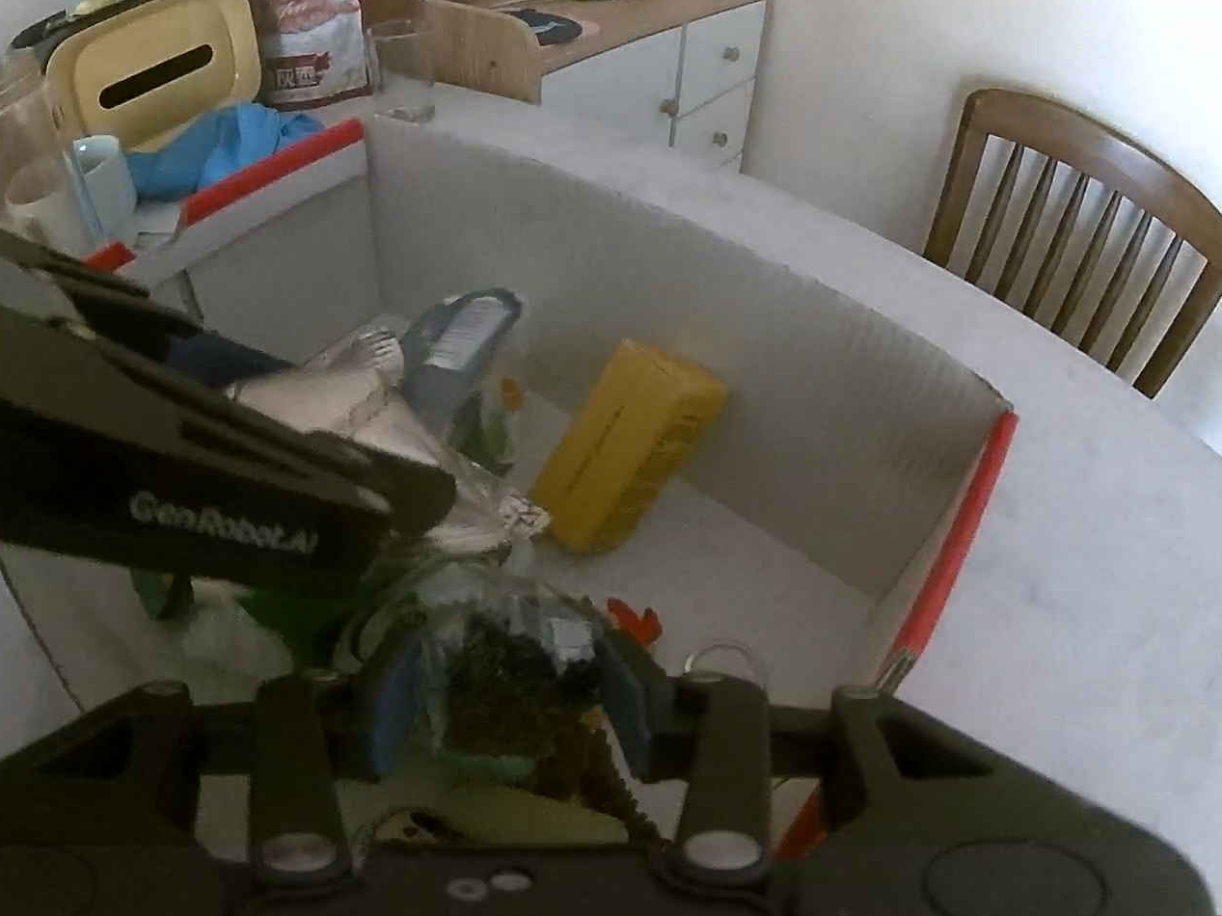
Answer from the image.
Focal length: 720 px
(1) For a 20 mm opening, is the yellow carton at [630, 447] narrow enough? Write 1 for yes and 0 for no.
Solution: 0
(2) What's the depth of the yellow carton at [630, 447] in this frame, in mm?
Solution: About 226 mm
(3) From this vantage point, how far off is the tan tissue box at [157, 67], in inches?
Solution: About 16.5 in
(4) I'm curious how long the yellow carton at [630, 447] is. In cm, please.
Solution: About 7.3 cm
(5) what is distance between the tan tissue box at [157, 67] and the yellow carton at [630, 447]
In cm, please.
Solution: About 46.2 cm
